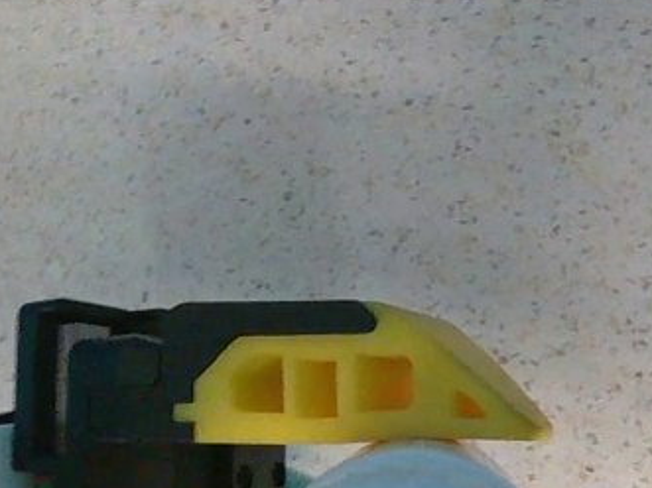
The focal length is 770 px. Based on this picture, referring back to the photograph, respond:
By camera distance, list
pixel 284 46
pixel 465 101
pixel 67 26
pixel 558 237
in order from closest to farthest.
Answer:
pixel 558 237 < pixel 465 101 < pixel 284 46 < pixel 67 26

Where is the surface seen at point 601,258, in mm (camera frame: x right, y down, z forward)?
(95, 5, 261)

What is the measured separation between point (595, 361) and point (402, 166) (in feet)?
0.342

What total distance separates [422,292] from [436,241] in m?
0.020

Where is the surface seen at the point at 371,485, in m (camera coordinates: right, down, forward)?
(0.005, 0.027, 0.086)

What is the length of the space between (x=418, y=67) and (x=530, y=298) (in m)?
0.100

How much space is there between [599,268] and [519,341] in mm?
38

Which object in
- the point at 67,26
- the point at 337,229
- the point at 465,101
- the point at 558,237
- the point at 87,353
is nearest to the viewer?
the point at 87,353

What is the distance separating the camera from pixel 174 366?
14.3 centimetres

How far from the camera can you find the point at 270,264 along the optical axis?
12.87 inches

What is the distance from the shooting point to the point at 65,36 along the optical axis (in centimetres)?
39.9

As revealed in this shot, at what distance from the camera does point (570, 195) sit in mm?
269

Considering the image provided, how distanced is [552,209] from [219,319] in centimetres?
16.5

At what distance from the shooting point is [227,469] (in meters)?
0.179

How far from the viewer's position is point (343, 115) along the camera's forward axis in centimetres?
31.7

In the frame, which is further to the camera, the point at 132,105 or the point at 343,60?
the point at 132,105

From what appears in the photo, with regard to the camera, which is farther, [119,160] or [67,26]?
[67,26]

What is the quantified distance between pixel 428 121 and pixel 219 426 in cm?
18.8

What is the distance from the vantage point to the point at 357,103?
315 mm

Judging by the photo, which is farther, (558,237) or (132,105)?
(132,105)

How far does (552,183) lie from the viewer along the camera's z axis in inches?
10.73

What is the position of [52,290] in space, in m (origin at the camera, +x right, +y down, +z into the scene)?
(-0.133, 0.023, 0.387)

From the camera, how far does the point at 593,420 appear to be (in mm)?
255
